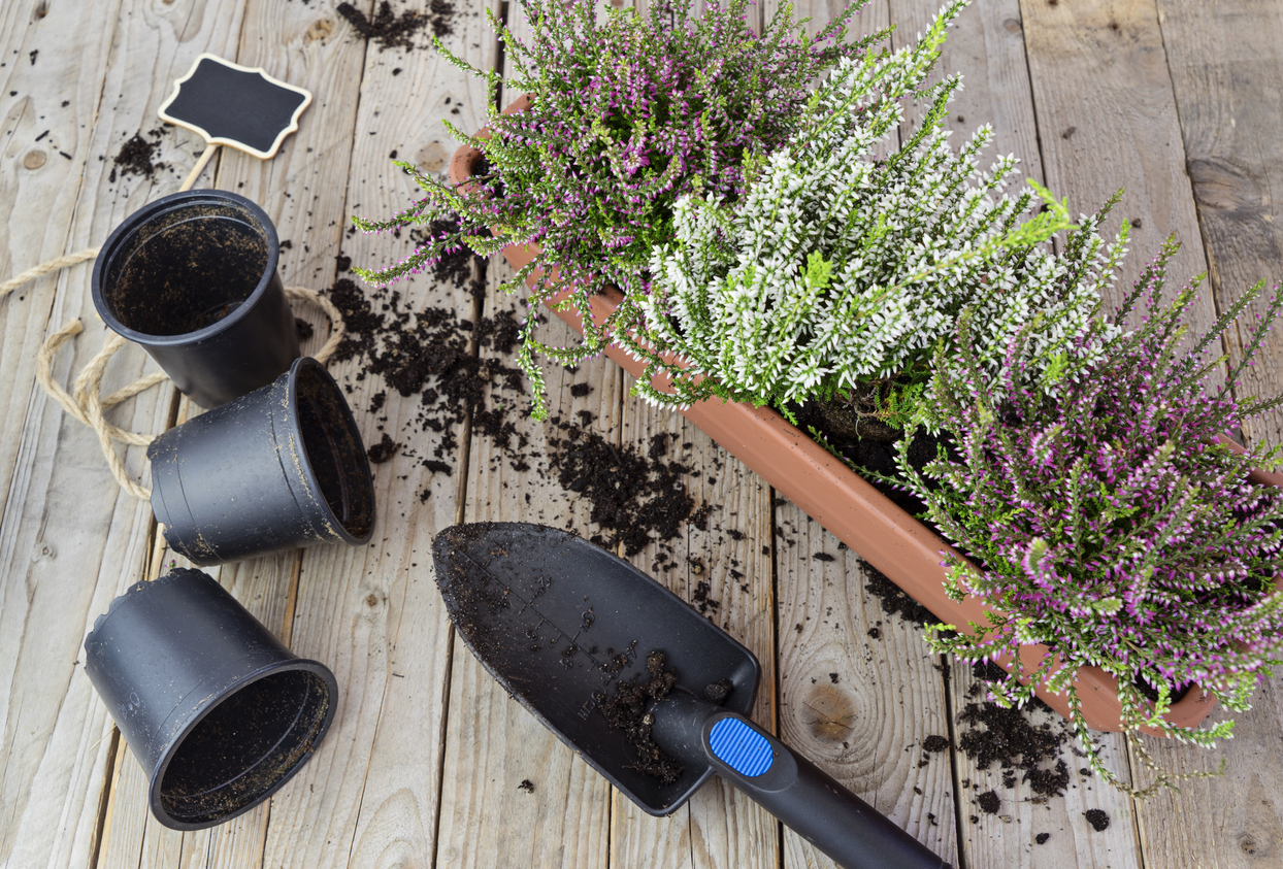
the black plastic plant pot seen at column 205, row 696 width, estimated ... 11.4cm
distance from camera to the planter rim seen at column 866, row 505 ... 48.4cm
the planter rim seen at column 866, row 505 len ... 41.7cm
straight-line distance the planter rim seen at column 866, row 505 to the black plastic plant pot seen at column 205, row 696 ... 30.5cm
